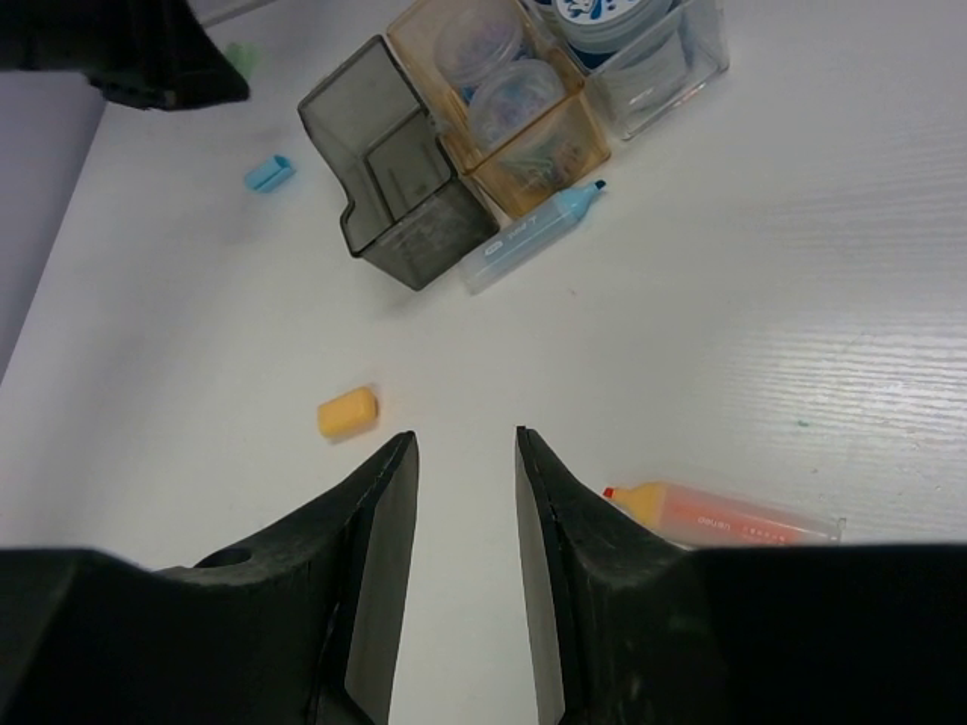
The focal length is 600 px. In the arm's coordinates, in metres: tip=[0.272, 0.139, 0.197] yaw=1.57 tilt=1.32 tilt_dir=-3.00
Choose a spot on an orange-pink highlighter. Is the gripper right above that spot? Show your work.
Orange-pink highlighter: pixel (692, 517)
Going straight down, the gripper lands at: (648, 532)
Error right in the picture ≈ 0.023 m
Error up in the picture ≈ 0.003 m
Picture right, in the arm's axes = (cos(yaw), sin(yaw)) = (cos(1.57), sin(1.57)) = (0.001, 1.000)
Picture up, in the arm's axes = (-sin(yaw), cos(yaw)) = (-1.000, 0.001)
Move = error right * picture right + error up * picture up = 0.023 * (0.001, 1.000) + 0.003 * (-1.000, 0.001) = (-0.003, 0.023) m
Goal = tip + move = (0.272, 0.139) + (-0.003, 0.023) = (0.269, 0.162) m
Distance to move = sqrt((-0.003)^2 + 0.023^2) = 0.023 m
Lined up (within 0.02 m)? 0.023 >= 0.02, so no
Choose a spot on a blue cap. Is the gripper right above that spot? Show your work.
Blue cap: pixel (263, 180)
Going straight down, the gripper lands at: (648, 532)
Error right in the picture ≈ -0.283 m
Error up in the picture ≈ 0.308 m
Picture right, in the arm's axes = (cos(yaw), sin(yaw)) = (cos(1.57), sin(1.57)) = (0.001, 1.000)
Picture up, in the arm's axes = (-sin(yaw), cos(yaw)) = (-1.000, 0.001)
Move = error right * picture right + error up * picture up = -0.283 * (0.001, 1.000) + 0.308 * (-1.000, 0.001) = (-0.308, -0.283) m
Goal = tip + move = (0.272, 0.139) + (-0.308, -0.283) = (-0.036, -0.144) m
Distance to move = sqrt((-0.308)^2 + (-0.283)^2) = 0.418 m
Lined up (within 0.02 m)? 0.418 >= 0.02, so no
